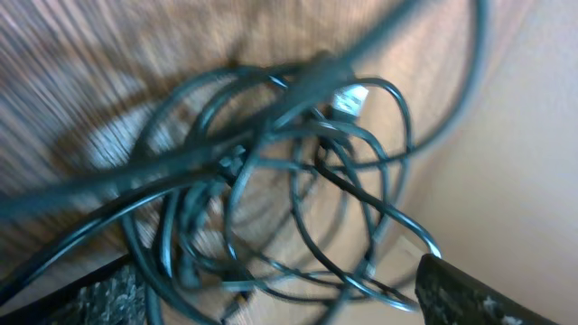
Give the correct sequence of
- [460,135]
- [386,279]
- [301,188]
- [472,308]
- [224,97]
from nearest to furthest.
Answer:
[472,308] → [224,97] → [301,188] → [460,135] → [386,279]

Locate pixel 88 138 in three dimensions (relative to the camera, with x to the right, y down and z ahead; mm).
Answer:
(-51, -6, 73)

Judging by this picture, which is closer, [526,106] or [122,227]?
[122,227]

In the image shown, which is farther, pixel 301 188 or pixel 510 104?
pixel 510 104

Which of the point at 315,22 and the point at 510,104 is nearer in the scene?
the point at 315,22

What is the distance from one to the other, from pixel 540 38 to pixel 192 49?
1.519 ft

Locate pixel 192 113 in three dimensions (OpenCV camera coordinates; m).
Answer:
(-0.030, -0.016, 0.092)

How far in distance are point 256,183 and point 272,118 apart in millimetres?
44

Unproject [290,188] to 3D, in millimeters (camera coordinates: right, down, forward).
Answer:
(0, 14, 167)

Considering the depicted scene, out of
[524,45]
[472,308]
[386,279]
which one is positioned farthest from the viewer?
[386,279]

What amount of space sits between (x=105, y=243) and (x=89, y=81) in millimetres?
53

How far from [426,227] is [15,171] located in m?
0.811

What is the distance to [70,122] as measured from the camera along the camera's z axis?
6.8cm

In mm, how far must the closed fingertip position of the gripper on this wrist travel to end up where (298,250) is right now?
150

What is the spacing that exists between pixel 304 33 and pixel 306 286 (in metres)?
0.290

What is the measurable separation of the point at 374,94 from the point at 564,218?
51.2 centimetres

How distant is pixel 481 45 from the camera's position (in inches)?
12.15

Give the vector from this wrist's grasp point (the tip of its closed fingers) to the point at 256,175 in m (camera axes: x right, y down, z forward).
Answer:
(-0.015, -0.028, 0.041)

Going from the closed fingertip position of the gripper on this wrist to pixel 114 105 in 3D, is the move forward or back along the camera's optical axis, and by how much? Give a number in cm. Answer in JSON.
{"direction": "back", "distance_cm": 2.2}

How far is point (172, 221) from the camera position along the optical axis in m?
0.103

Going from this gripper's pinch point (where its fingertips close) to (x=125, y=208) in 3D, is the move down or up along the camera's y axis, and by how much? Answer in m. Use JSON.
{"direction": "up", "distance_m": 0.021}

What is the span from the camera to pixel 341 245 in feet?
1.135

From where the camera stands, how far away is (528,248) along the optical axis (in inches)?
21.94

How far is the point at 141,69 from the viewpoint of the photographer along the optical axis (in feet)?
0.240

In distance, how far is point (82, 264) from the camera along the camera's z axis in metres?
0.091

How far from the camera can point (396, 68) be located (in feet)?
0.604

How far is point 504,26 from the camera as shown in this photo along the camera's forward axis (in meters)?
0.338
